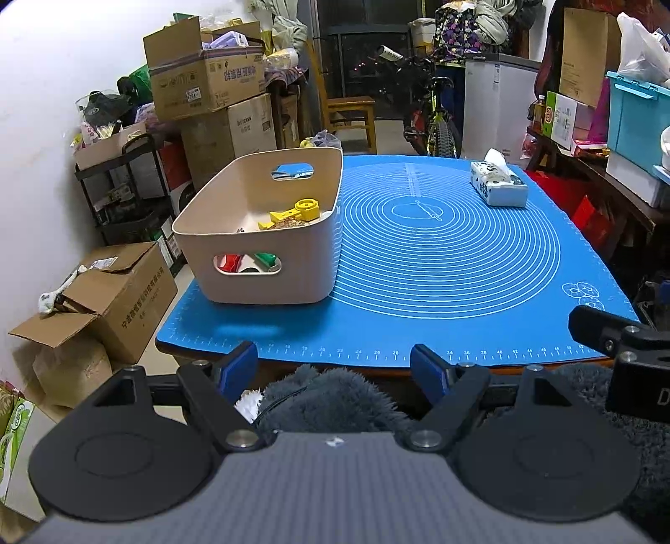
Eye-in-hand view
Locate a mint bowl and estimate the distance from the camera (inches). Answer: Not visible.
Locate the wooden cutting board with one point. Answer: Not found.
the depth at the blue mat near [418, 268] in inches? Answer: 17
